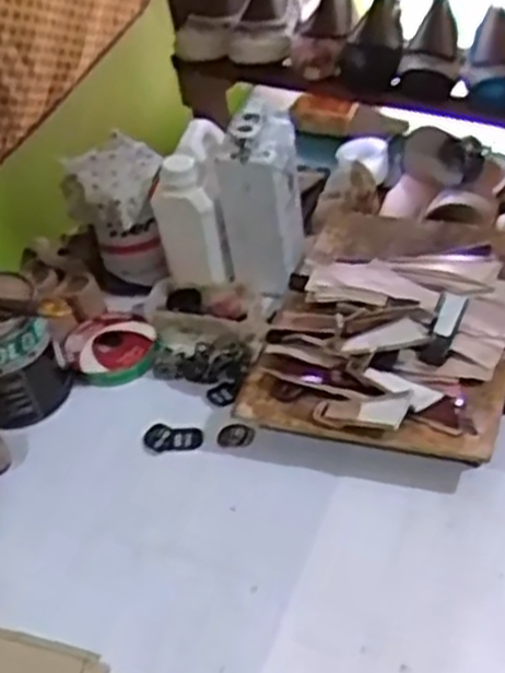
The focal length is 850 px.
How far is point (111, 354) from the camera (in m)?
0.94
